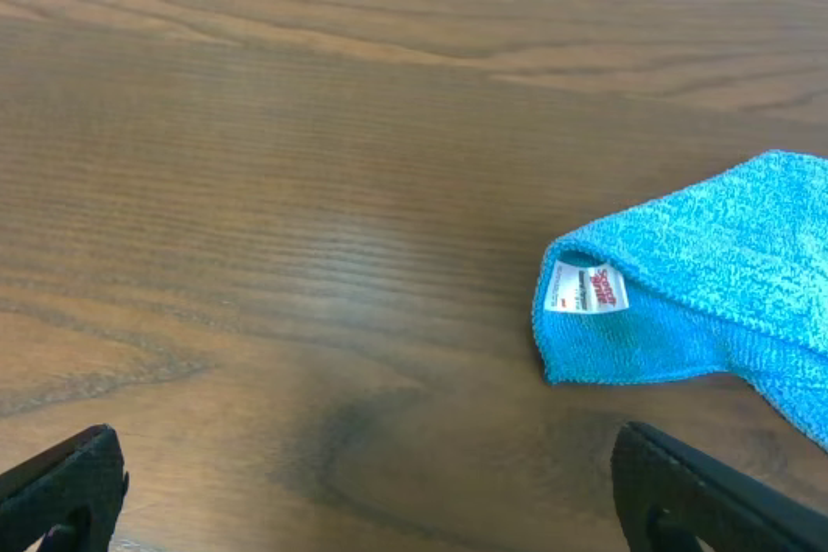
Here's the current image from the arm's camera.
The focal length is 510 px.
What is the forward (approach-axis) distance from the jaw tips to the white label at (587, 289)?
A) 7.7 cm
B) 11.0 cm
B)
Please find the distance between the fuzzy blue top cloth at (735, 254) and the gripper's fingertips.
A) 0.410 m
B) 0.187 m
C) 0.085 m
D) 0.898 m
B)
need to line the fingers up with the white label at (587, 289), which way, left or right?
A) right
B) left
A)
